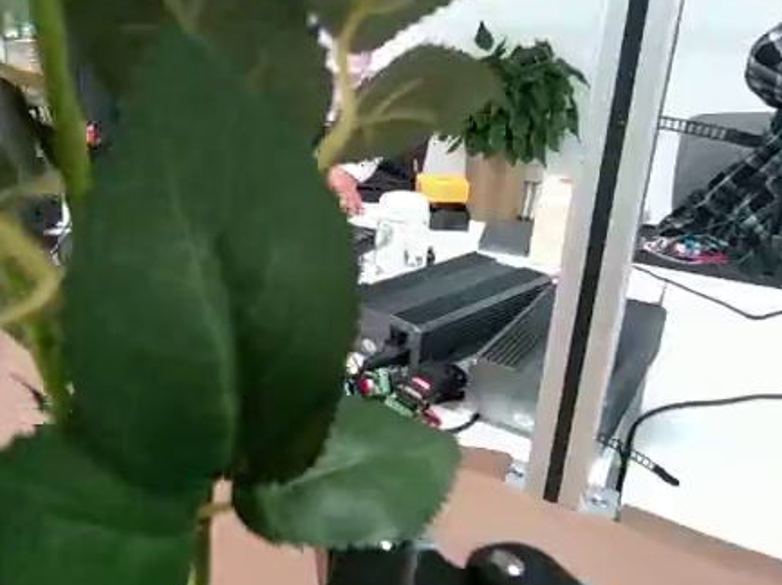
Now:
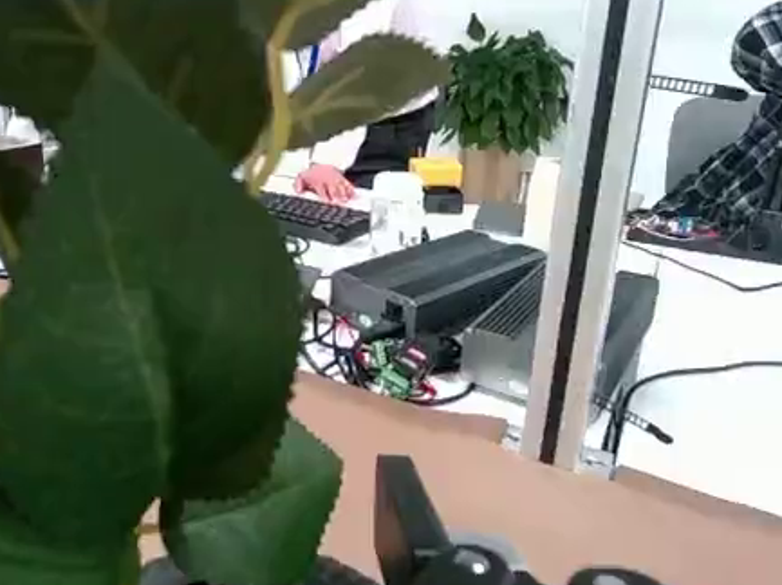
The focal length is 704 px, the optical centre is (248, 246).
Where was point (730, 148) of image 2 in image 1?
[741, 165]
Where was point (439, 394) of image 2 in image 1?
[444, 424]
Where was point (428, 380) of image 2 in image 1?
[433, 409]
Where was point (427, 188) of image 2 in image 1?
[433, 205]
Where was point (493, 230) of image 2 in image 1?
[500, 251]
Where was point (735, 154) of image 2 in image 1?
[746, 170]
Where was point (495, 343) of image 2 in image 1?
[500, 374]
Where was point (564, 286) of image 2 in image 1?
[570, 326]
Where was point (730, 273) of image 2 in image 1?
[738, 299]
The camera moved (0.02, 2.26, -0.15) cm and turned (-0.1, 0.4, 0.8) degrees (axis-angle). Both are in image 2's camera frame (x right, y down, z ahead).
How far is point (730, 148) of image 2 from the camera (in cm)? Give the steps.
Same point in image 1: (741, 165)
Lens distortion: small
Corrected for the turn = (741, 165) rotated by (0.1, -0.4, -0.8) degrees = (733, 157)
Disparity in y = 157 − 148 = 9 px, too small to triangulate
Depth by eye ≈ 155.0 cm
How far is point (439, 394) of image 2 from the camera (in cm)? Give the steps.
Same point in image 1: (444, 424)
Lens distortion: small
Corrected for the turn = (444, 424) rotated by (0.1, -0.4, -0.8) degrees = (441, 420)
Disparity in y = 420 − 394 = 26 px
Pixels from centre = 420 − 246 = 174 px
Depth = (focal length × move down − pixels from centre × move ahead) ÷ disparity = (704 × 2.26 − 174 × (-0.15)) ÷ 26 = (1591.04 − (-26.1)) ÷ 26 = 1617.14 ÷ 26 = 62.2 cm
